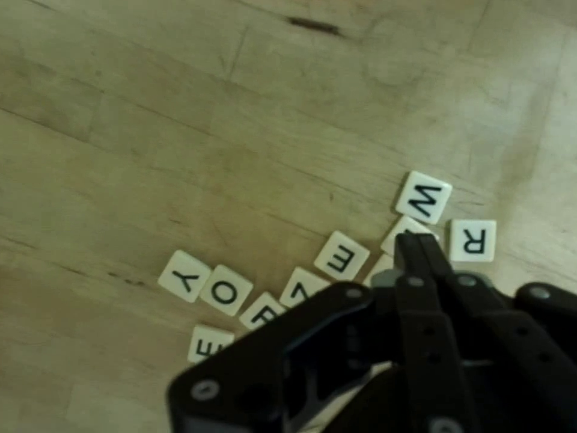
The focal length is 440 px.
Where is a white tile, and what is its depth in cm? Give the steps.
Location: (427, 191)
Edges: (415, 219), (432, 177)
Size in pixels = sqrt((432 - 415)^2 + (219 - 177)^2) = 45 px
Actual size ≈ 1.9 cm
Depth = focal length * actual size / size in pixels = 440 * 1.9 / 45 = 18.6 cm
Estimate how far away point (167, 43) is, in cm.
18.0
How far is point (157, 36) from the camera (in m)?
0.180
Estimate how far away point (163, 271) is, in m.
0.198
